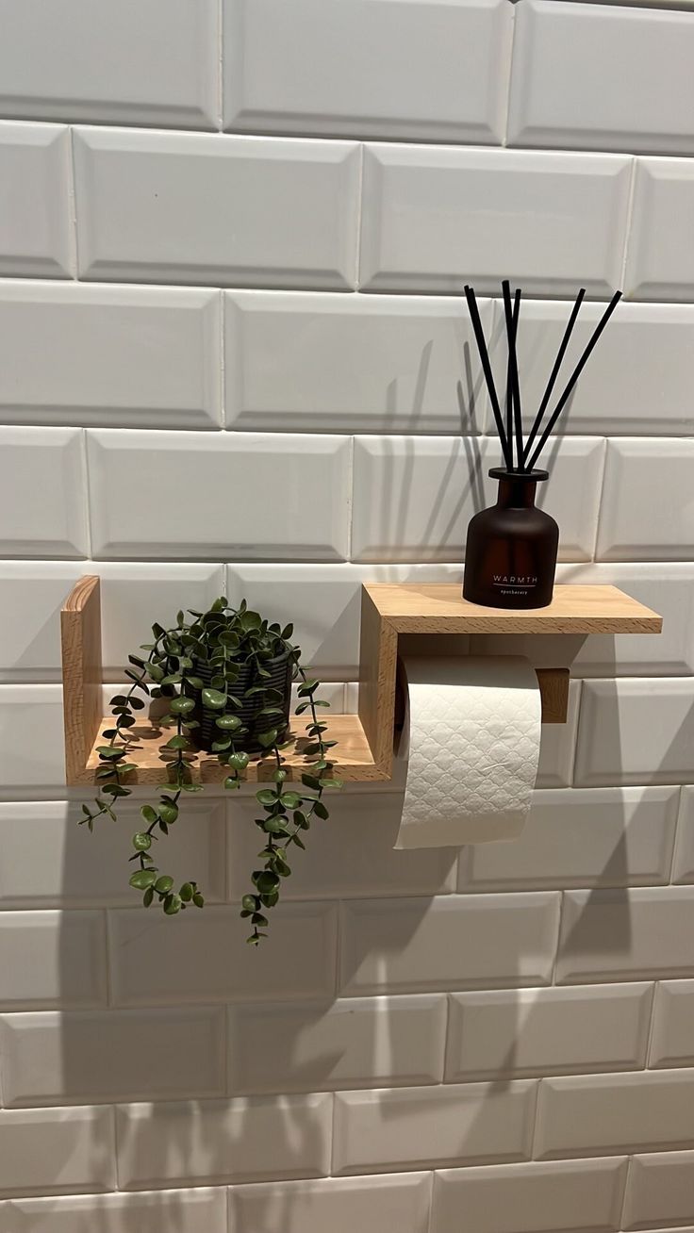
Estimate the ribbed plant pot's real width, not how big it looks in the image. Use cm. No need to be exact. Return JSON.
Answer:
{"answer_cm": 8}
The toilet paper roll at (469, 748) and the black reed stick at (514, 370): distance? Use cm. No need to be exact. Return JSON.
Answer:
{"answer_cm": 27}
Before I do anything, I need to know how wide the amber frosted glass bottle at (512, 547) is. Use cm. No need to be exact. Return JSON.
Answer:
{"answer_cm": 6}
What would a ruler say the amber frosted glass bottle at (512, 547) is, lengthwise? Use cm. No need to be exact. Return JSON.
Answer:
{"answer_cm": 9}
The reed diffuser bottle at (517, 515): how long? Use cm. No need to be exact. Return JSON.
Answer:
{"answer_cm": 22}
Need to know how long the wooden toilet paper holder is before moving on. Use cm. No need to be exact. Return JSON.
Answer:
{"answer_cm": 42}
